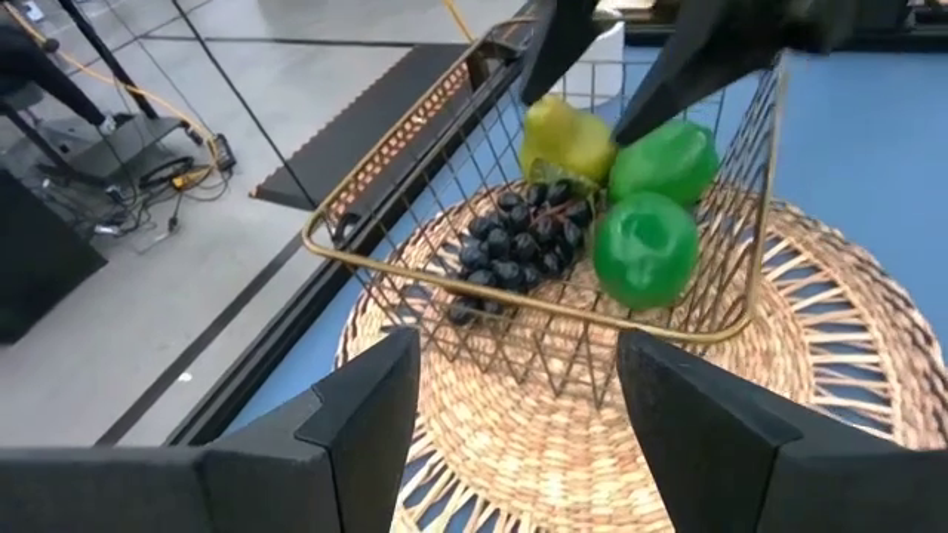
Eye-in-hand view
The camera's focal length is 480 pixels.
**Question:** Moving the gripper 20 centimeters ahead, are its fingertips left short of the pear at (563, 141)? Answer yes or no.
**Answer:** yes

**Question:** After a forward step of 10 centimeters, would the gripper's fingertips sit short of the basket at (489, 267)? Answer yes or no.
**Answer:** yes

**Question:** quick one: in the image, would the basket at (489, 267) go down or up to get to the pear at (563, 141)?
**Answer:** up

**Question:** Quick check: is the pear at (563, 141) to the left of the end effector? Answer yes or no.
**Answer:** no

